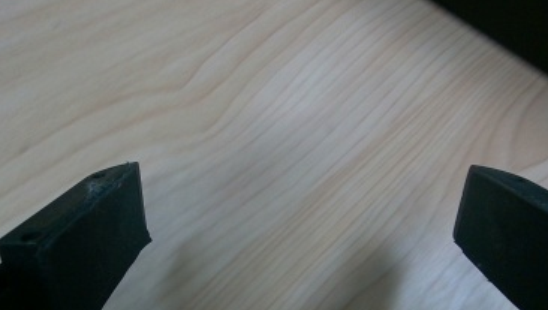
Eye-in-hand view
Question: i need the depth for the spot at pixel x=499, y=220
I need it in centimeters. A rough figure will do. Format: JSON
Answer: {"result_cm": 8}

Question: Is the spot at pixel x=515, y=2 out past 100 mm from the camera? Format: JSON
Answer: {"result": true}

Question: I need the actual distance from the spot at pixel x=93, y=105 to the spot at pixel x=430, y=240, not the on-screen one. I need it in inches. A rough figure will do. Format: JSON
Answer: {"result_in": 6}

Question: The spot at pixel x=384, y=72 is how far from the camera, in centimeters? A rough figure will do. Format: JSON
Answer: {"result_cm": 15}

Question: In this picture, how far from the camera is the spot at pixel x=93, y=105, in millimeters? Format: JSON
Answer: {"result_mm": 137}

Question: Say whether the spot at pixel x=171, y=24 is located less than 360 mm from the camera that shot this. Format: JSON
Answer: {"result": true}

